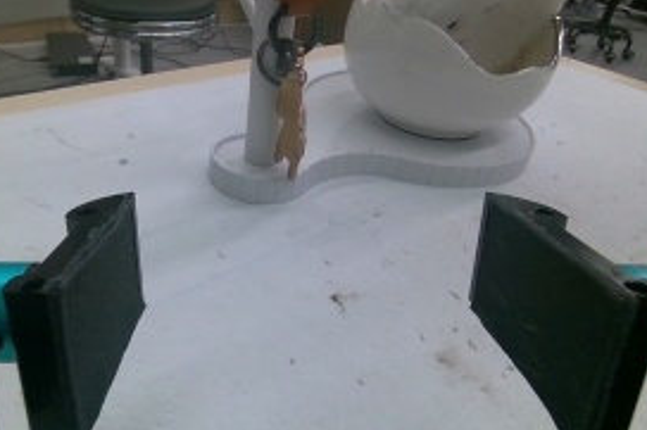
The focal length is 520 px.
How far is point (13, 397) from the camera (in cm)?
17.3
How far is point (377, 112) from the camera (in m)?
0.371
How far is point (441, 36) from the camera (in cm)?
28.2
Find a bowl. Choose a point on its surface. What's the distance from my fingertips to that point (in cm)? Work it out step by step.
Where the fingertips would meet: at (305, 257), depth ~ 11.4 cm
Bowl: at (457, 55), depth ~ 28.3 cm
Ahead = object depth - fingertip depth = 28.3 - 11.4 = 16.9 cm
Right of the fingertips ~ 9.8 cm
Down from the fingertips ~ -10.0 cm
Straight-line distance = sqrt(ahead**2 + right**2 + down**2) = sqrt(16.9**2 + 9.8**2 + (-10.0)**2) = 21.9 cm
